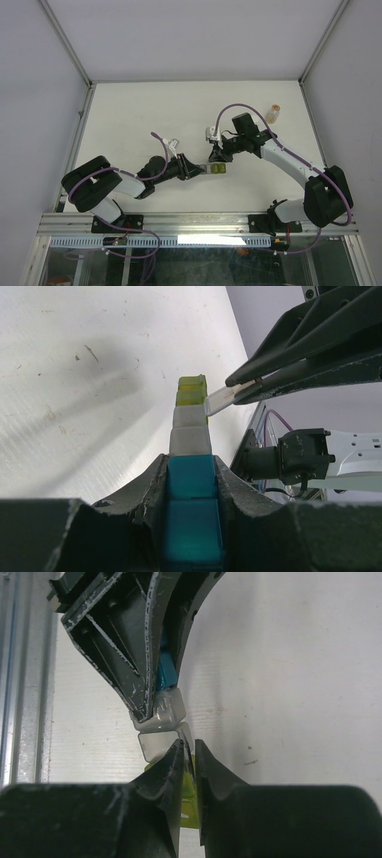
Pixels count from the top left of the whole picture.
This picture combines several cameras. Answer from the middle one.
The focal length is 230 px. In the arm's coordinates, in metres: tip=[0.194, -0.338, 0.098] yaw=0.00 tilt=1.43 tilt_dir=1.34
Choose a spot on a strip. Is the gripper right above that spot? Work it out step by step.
Strip: pixel (190, 426)
Where the gripper would land: (107, 474)
Error right in the picture ≈ -0.014 m, ignoring height (the point only appears right of the landing spot because of the viewpoint)
Error up in the picture ≈ 0.016 m
Picture right, in the arm's axes = (cos(yaw), sin(yaw)) = (cos(0.00), sin(0.00)) = (1.000, 0.000)
Picture up, in the arm's axes = (-sin(yaw), cos(yaw)) = (0.000, 1.000)
Move = error right * picture right + error up * picture up = -0.014 * (1.000, 0.000) + 0.016 * (0.000, 1.000) = (-0.014, 0.016) m
Goal = tip + move = (0.194, -0.338) + (-0.014, 0.016) = (0.180, -0.322) m
Length of the move = sqrt((-0.014)^2 + 0.016^2) = 0.021 m
Lined up (within 0.02 m)? 0.021 >= 0.02, so no
